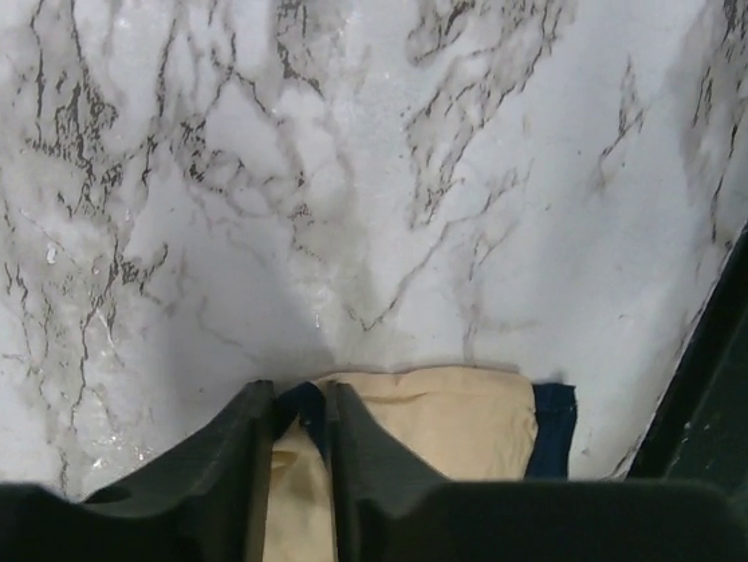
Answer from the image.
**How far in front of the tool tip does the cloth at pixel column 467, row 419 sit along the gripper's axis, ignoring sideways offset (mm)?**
Approx. 5 mm.

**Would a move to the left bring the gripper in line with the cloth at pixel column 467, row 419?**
No.

